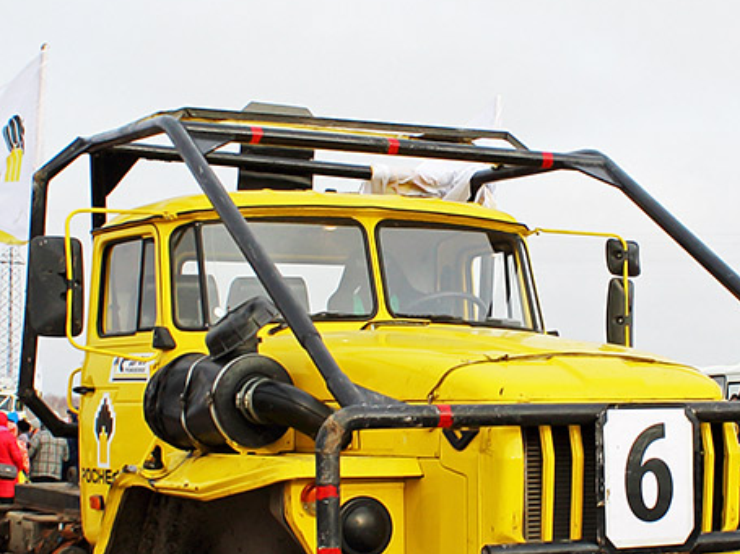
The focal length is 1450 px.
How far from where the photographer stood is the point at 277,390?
15.1ft

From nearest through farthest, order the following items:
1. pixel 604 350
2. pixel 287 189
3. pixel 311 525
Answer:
pixel 311 525 → pixel 604 350 → pixel 287 189

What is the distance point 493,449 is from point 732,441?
3.16 feet

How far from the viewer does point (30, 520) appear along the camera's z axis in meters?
7.43

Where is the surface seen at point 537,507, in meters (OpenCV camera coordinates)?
(0.51, 0.71, 4.39)

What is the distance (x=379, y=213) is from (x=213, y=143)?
0.78 metres

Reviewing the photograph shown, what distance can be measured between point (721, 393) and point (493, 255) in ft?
4.81

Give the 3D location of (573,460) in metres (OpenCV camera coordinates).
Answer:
(0.62, 0.56, 4.39)

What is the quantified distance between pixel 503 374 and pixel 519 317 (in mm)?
1762

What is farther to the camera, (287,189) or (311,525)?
(287,189)

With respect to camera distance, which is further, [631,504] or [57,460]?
[57,460]

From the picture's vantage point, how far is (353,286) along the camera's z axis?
5833 millimetres

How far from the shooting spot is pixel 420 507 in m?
4.48

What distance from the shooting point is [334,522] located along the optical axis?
13.2 ft

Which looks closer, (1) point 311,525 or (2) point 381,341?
(1) point 311,525

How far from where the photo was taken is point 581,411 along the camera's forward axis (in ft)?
13.9

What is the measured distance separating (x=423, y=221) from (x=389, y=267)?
278mm

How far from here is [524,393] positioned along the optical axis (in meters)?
4.42

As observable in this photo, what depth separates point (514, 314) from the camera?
20.5 feet

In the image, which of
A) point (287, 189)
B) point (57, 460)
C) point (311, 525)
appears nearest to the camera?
point (311, 525)

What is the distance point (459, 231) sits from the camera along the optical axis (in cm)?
616

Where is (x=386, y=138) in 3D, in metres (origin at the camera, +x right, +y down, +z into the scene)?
(0.06, -0.53, 5.62)

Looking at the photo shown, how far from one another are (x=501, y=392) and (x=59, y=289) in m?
2.17
